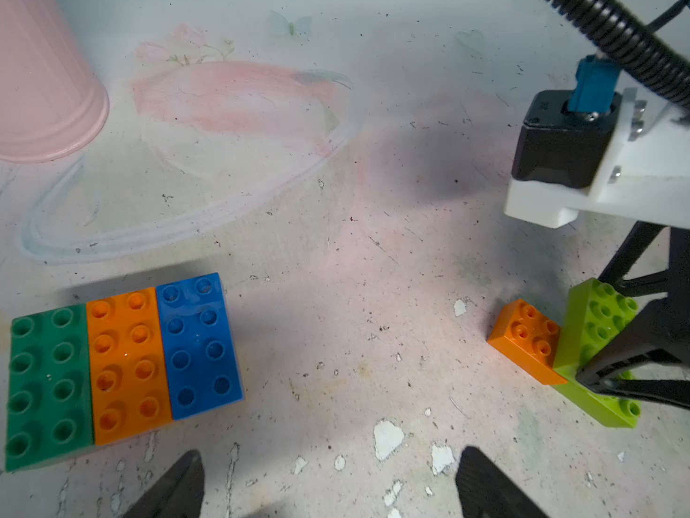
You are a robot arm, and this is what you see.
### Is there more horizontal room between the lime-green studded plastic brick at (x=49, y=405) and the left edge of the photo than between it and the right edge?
No

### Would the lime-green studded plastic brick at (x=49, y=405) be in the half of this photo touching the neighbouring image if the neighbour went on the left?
Yes

